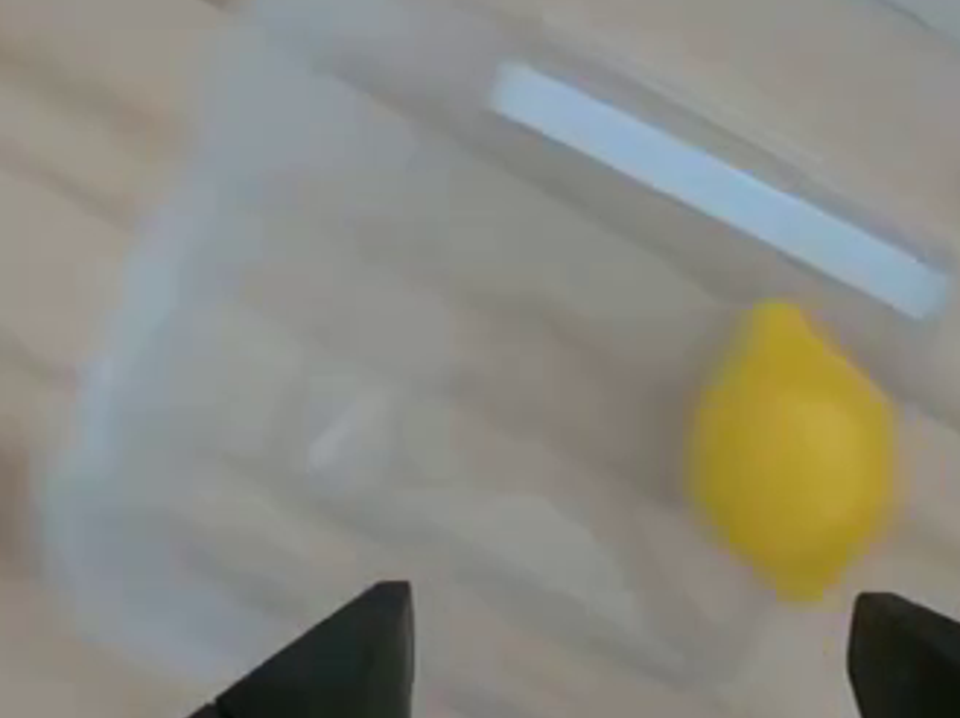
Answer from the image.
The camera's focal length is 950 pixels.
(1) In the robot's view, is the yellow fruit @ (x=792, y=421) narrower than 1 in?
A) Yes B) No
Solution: B) No
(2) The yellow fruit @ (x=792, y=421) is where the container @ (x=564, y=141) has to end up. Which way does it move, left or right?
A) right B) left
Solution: A) right
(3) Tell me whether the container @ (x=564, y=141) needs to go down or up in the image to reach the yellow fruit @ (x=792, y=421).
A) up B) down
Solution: B) down
